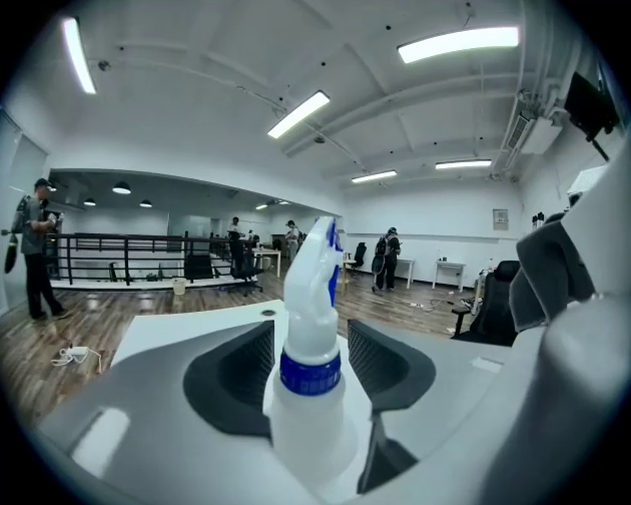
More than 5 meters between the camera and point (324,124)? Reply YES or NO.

NO

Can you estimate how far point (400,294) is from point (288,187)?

3.72 meters

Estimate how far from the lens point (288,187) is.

3.77 meters

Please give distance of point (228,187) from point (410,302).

4.32 meters

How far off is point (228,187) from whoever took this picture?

2.82 meters

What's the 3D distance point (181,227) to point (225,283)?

3.78 meters

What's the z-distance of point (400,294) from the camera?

2.99 meters

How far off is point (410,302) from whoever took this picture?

2.53 meters

